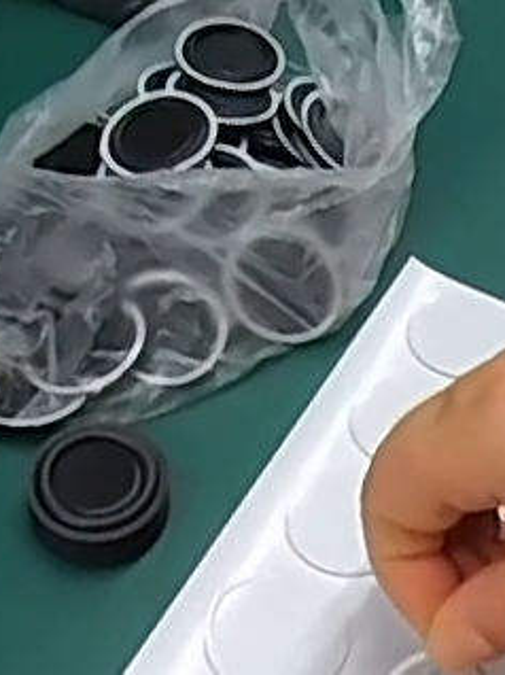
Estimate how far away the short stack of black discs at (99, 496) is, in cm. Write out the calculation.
Edges: (101, 424), (100, 568)
True span ≈ 4.1 cm
Span in the image = √((101 − 100)² + (568 − 424)²) = 144 px
Focal length ≈ 1250 px
Distance from the camera = focal length × true span / span in the image = 1250 × 4.1 / 144 = 35.6 cm
